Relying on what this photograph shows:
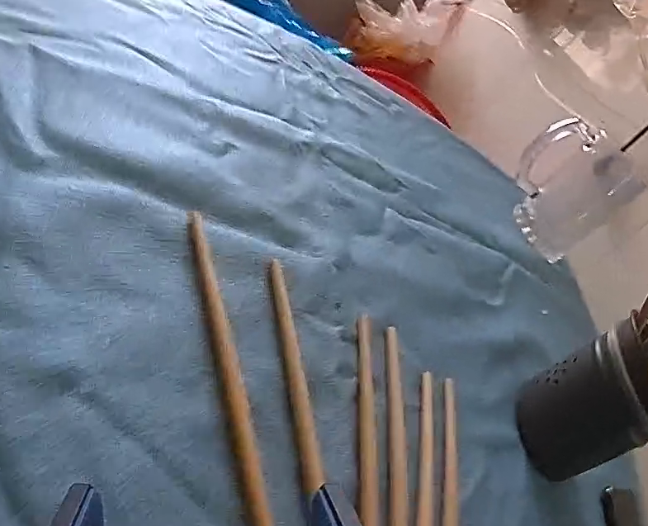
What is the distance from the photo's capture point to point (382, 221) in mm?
336

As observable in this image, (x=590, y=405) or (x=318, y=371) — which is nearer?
(x=318, y=371)

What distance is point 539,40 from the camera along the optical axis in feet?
2.982

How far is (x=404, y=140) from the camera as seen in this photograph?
462 millimetres

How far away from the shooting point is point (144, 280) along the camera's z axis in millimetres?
191

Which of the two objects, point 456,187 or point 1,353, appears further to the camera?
point 456,187

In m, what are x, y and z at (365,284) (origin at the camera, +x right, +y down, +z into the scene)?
(0.023, 0.011, 0.279)

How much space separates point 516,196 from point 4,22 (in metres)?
0.553

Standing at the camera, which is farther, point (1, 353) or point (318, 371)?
point (318, 371)

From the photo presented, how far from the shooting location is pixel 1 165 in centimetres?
18.2

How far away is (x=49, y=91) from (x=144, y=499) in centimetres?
20.9

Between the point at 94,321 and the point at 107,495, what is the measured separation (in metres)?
0.063

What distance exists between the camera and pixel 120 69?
0.901 feet

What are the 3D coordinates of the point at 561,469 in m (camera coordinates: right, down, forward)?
(0.162, 0.121, 0.286)

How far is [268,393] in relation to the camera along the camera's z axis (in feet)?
0.638

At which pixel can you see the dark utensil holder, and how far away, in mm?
[593, 410], 264 mm

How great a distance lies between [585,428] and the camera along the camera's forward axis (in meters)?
0.268

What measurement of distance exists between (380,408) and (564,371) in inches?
5.73

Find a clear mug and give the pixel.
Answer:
(573,200)
